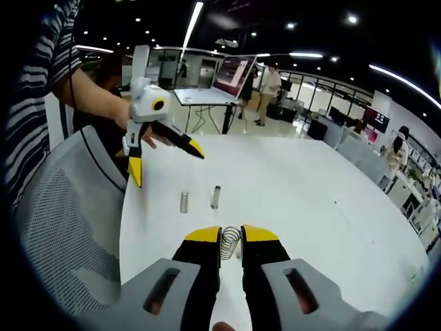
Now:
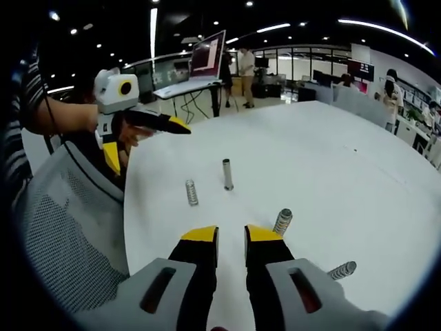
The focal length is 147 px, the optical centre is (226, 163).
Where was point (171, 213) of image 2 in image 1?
[165, 214]
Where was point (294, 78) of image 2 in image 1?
[311, 109]
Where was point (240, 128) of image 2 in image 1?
[241, 153]
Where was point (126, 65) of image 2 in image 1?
[157, 46]
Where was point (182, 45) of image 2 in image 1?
[215, 45]
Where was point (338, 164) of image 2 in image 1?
[314, 212]
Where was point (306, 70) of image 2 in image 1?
[325, 104]
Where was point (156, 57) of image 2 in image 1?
[187, 48]
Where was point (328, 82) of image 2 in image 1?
[341, 122]
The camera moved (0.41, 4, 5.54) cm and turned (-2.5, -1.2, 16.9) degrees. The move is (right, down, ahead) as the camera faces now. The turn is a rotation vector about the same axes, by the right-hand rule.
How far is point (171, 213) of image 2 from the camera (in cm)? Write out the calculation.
In image 1: (165, 214)
Lens distortion: too large to triangulate
Estimated depth: about 21.4 cm
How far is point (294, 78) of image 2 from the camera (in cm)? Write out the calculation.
In image 1: (311, 109)
Lens distortion: too large to triangulate
Estimated depth: about 420.0 cm
